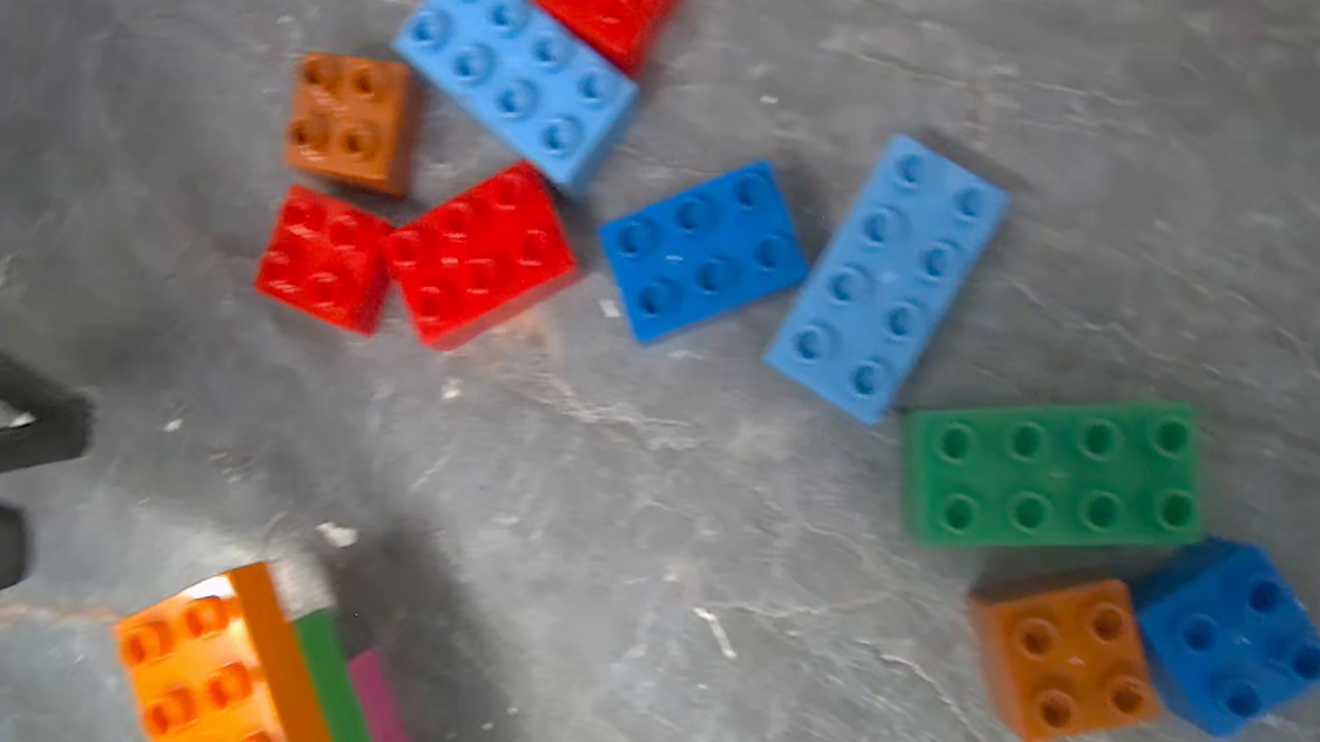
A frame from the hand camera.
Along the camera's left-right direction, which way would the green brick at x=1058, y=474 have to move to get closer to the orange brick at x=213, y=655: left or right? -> left
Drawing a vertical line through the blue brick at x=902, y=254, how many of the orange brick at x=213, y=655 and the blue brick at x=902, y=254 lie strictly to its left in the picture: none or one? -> one
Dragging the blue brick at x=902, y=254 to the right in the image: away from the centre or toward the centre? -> away from the centre
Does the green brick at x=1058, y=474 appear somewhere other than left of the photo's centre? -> yes
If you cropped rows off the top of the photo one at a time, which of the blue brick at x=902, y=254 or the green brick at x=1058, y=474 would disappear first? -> the blue brick
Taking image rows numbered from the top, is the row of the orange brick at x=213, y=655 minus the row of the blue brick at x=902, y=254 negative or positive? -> positive
